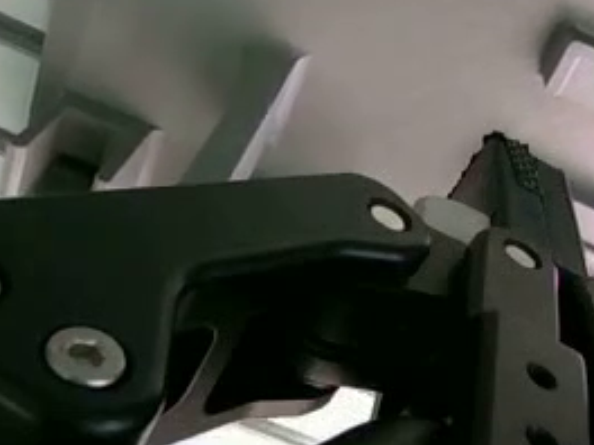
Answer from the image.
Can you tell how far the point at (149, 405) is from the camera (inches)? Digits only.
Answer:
3.1
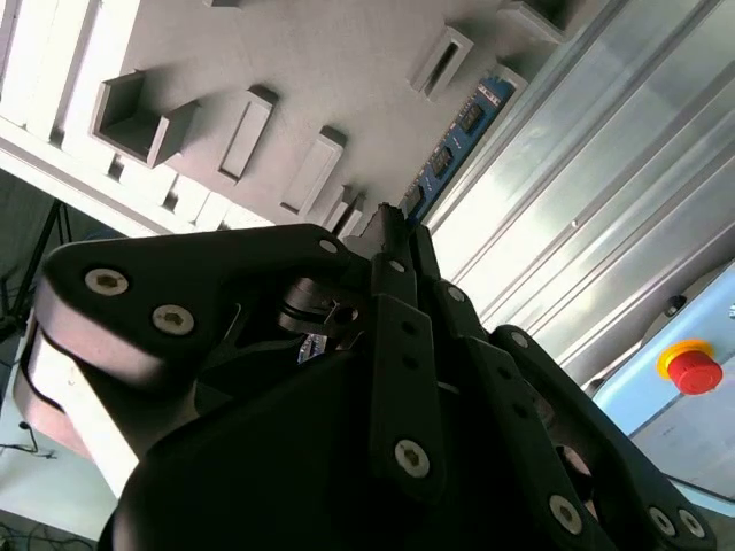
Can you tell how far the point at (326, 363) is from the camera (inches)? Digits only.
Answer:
3.4
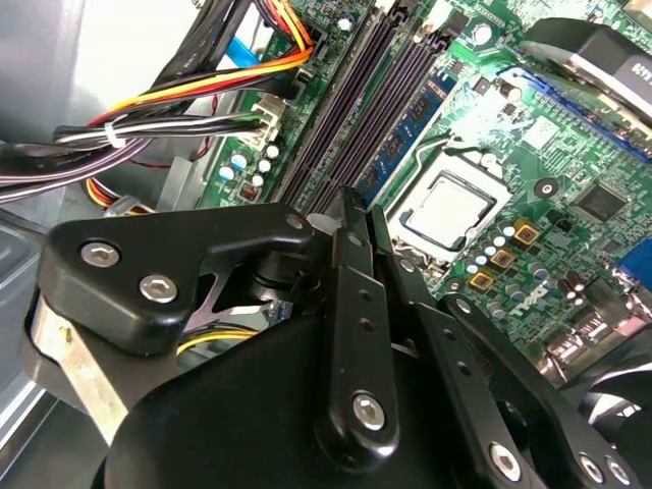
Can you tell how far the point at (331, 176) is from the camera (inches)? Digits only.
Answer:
8.2
